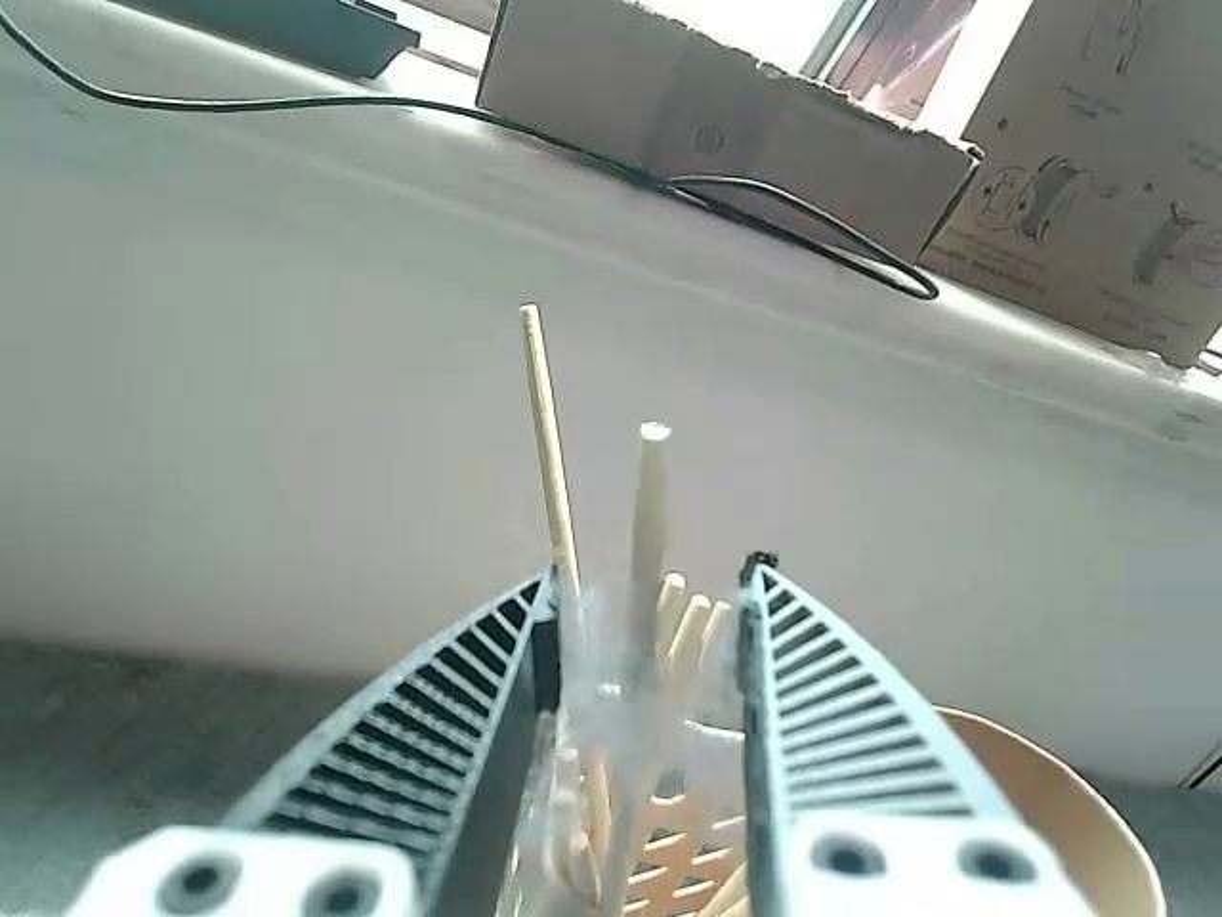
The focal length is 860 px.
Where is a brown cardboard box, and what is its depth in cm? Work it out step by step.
Position in the image: (604, 75)
Opposite edges: (495, 32), (949, 208)
Apparent size = √((949 − 495)² + (208 − 32)²) = 487 px
Real size ≈ 18.1 cm
Distance from the camera = focal length × real size / apparent size = 860 × 18.1 / 487 = 32.0 cm
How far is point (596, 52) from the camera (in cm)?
29.6
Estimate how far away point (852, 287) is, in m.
0.347
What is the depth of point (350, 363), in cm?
35.4
